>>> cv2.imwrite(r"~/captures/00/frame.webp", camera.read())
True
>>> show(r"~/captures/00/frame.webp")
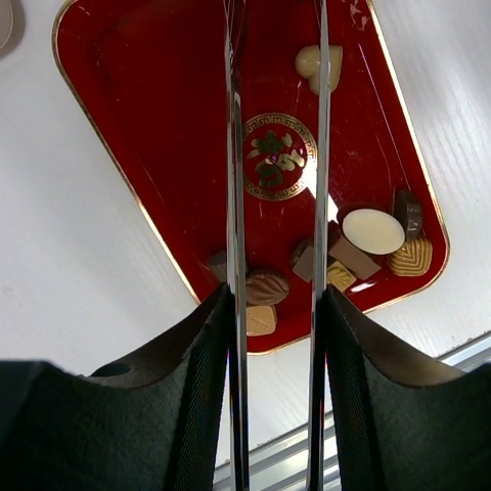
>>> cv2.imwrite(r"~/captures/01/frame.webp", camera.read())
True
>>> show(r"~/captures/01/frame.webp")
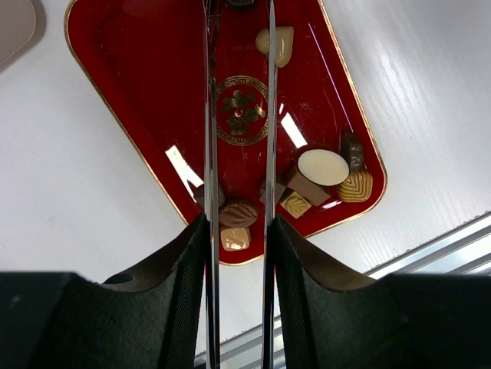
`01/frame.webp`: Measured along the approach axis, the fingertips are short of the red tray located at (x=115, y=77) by 132 millimeters.
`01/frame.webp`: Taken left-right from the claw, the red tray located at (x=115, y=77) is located 97 millimeters left.
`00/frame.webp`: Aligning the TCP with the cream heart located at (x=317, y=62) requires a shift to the right.
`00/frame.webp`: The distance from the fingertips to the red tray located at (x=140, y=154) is 153 millimeters.
